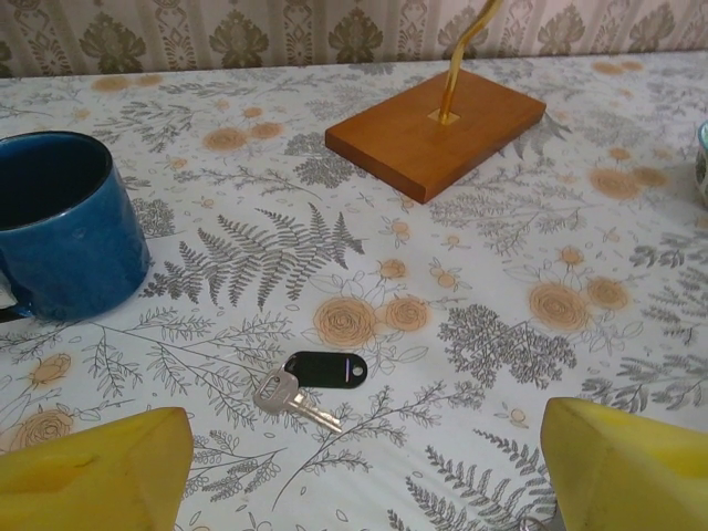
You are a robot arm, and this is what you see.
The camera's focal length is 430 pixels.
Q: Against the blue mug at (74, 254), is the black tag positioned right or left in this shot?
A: Right.
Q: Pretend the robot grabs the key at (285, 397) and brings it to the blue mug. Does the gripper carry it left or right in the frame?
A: Left.
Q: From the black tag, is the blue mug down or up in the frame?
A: Up.
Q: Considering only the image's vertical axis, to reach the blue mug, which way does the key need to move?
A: Up.
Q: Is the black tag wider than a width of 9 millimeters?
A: Yes.
